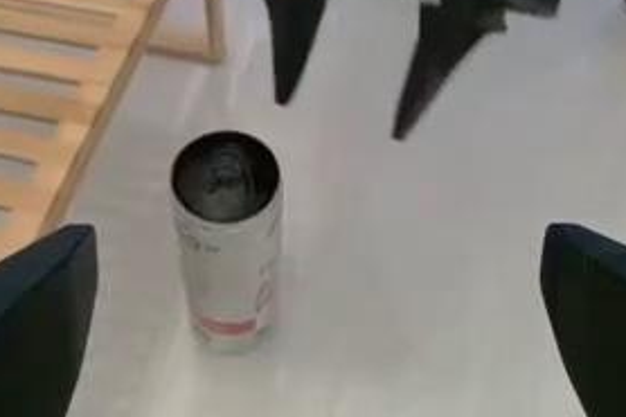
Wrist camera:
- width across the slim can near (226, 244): 51 mm.
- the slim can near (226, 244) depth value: 356 mm.
